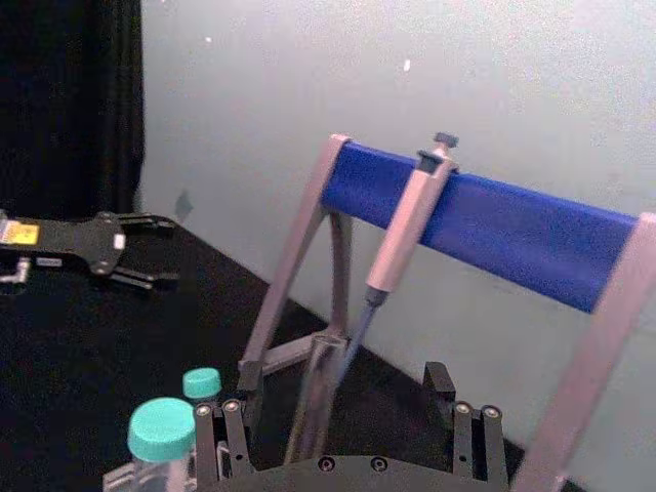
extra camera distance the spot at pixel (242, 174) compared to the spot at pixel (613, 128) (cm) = 36.7
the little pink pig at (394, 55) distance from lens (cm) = not in view
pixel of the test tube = (324, 361)
